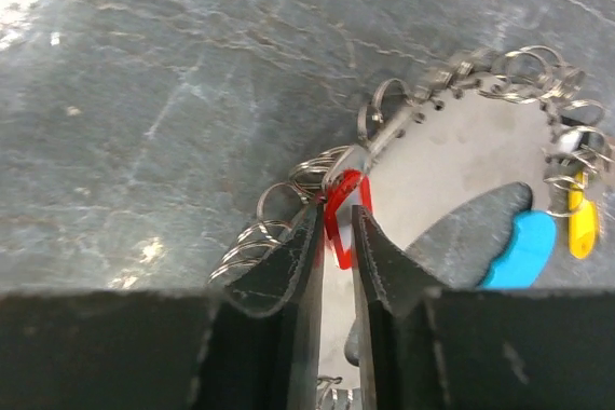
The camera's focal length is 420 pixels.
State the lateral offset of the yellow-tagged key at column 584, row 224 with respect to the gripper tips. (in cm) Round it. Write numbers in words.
right: twelve centimetres
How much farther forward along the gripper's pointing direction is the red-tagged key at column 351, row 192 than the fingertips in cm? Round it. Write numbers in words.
one centimetre
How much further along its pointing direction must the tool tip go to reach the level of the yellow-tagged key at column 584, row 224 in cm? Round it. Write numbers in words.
three centimetres
